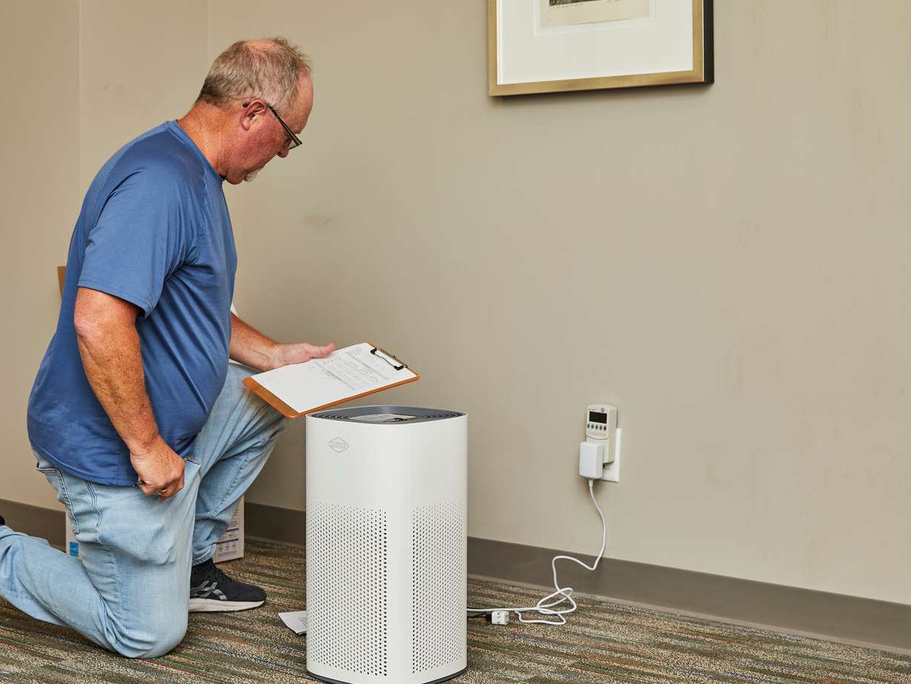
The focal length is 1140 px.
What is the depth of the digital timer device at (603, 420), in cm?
254.3
